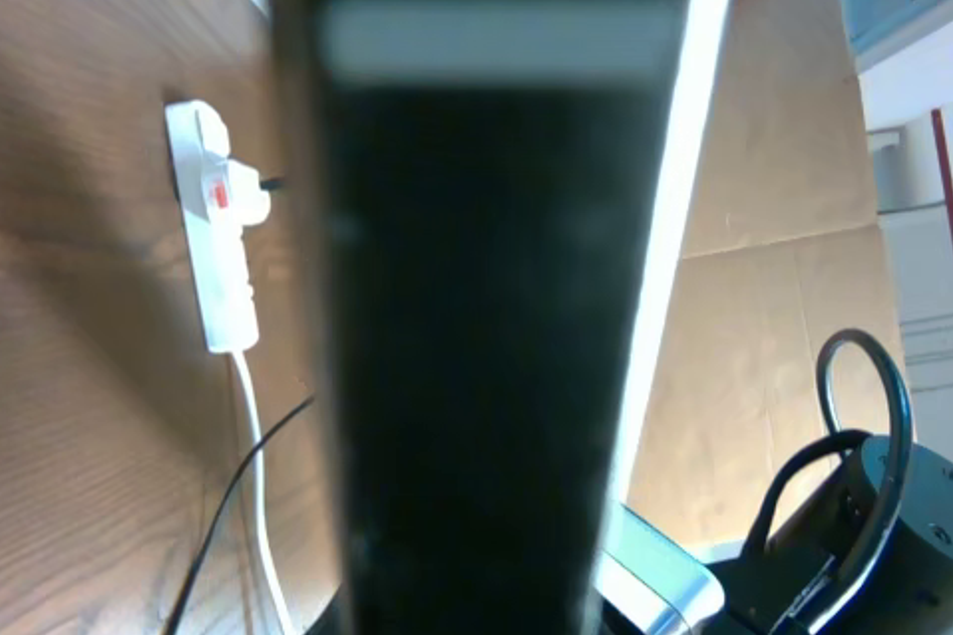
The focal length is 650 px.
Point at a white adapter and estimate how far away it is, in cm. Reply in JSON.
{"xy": [223, 198], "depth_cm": 50.6}
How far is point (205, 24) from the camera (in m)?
0.643
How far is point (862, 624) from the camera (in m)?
0.199
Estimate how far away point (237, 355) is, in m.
0.580
